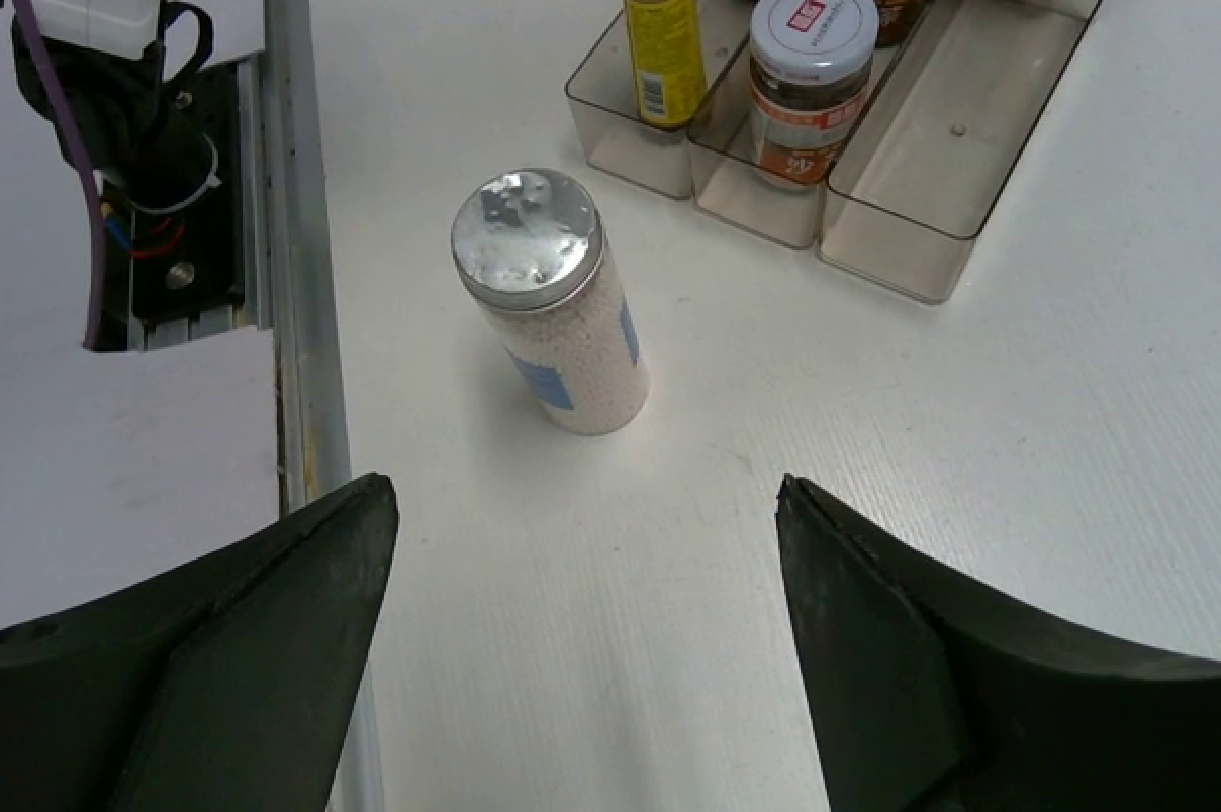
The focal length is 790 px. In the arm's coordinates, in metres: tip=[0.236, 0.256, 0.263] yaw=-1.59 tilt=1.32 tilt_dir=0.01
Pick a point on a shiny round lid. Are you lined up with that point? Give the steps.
Shiny round lid: pixel (526, 233)
Spot straight below the gripper: (673, 663)
Offset right in the picture ~ -0.043 m
Offset up in the picture ~ 0.136 m
Picture right, in the arm's axes = (cos(yaw), sin(yaw)) = (cos(-1.59), sin(-1.59)) = (-0.019, -1.000)
Picture up, in the arm's axes = (-sin(yaw), cos(yaw)) = (1.000, -0.019)
Move = offset right * picture right + offset up * picture up = -0.043 * (-0.019, -1.000) + 0.136 * (1.000, -0.019) = (0.137, 0.040) m
New position = tip + move = (0.236, 0.256) + (0.137, 0.040) = (0.373, 0.296) m
Distance to move = sqrt(0.137**2 + 0.040**2) = 0.143 m
Lined up (within 0.02 m)? 0.143 >= 0.02, so no
